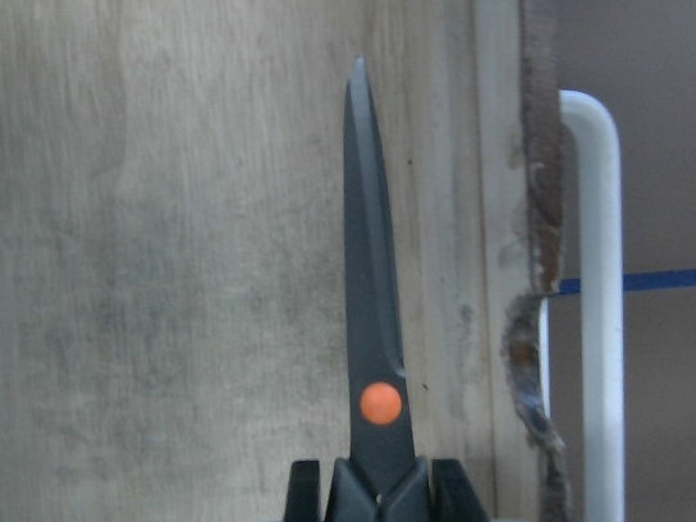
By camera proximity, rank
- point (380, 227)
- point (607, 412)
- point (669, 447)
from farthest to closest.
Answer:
point (669, 447), point (607, 412), point (380, 227)

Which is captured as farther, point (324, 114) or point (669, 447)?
point (669, 447)

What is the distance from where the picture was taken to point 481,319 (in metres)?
0.190

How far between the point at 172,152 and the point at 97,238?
3.9 cm

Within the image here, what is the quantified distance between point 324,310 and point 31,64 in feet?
0.427

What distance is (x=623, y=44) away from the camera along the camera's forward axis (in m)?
0.334

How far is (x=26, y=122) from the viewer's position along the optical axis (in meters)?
0.198

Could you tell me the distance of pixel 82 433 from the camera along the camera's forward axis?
205 millimetres

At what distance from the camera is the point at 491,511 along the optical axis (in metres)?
0.197

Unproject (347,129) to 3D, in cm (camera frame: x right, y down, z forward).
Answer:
(0.0, -3.4, 15.6)

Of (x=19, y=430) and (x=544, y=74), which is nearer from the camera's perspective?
(x=544, y=74)

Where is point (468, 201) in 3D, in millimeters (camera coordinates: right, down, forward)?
(39, -19, 194)

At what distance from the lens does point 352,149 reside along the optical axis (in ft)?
0.503

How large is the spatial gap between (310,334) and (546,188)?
10.0cm

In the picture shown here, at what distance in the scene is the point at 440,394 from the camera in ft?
0.704

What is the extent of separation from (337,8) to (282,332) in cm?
11.8

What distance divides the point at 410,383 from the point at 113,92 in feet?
0.490

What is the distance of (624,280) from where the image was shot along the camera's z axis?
34.2 centimetres

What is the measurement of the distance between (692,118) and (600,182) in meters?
0.187

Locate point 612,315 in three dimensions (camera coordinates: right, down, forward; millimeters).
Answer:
(87, 18, 198)

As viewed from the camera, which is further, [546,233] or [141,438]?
[141,438]

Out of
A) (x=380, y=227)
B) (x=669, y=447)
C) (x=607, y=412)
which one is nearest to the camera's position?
(x=380, y=227)

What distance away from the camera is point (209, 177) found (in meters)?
0.209
